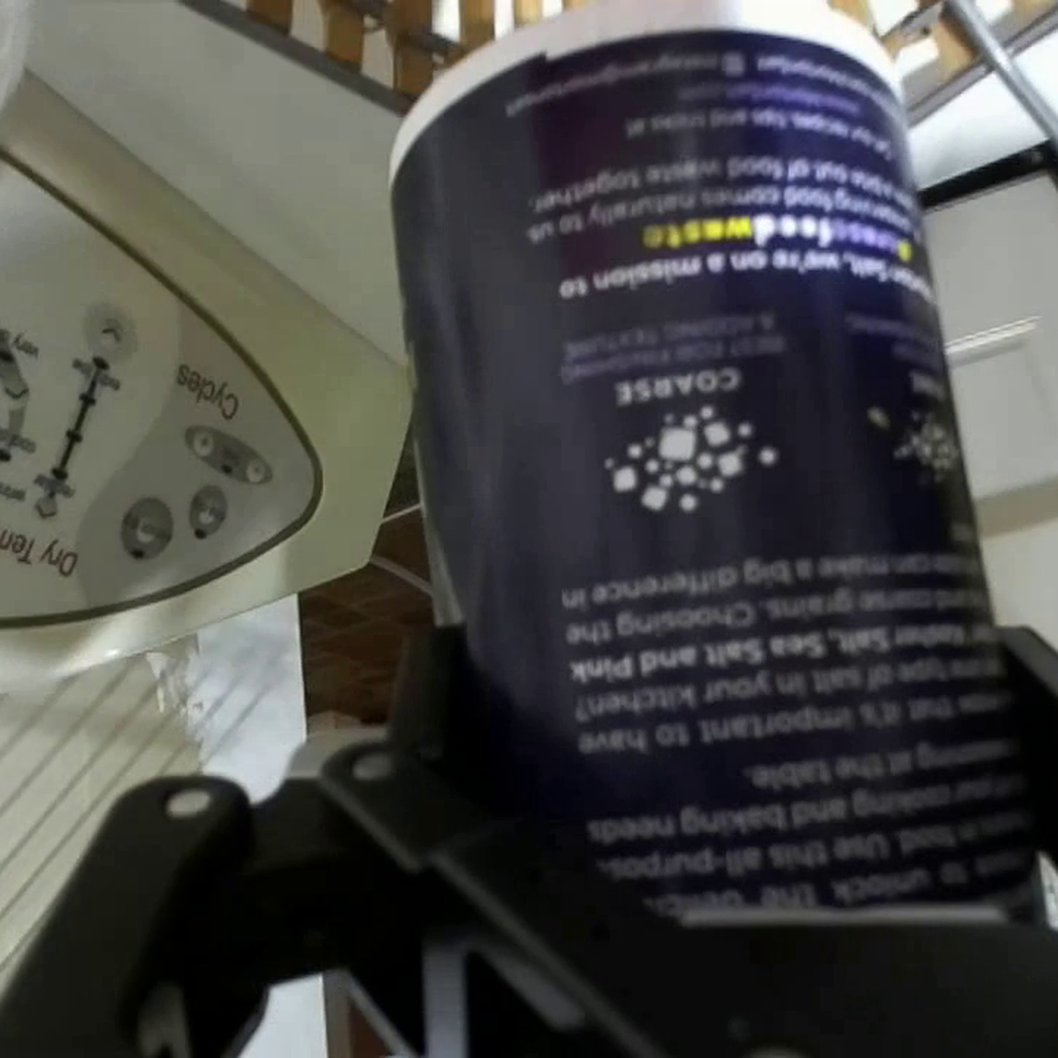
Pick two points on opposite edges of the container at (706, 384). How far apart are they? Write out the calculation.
True size ≈ 7.1 cm
Edges: (428, 534), (958, 435)
Apparent size = √((958 - 428)² + (534 - 435)²) = 539 px
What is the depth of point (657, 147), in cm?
13.0
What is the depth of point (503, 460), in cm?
13.5
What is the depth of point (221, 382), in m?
0.39
